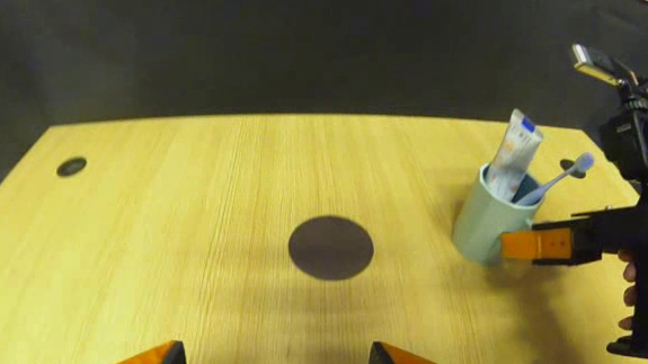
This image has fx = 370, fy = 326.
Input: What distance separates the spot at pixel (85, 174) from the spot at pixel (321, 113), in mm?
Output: 380
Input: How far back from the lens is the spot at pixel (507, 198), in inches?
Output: 12.9
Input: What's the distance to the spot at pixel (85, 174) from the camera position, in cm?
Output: 42.9
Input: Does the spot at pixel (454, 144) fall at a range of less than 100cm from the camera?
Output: yep
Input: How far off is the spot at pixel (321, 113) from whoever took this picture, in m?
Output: 0.574
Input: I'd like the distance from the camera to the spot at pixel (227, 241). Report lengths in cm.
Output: 35.8
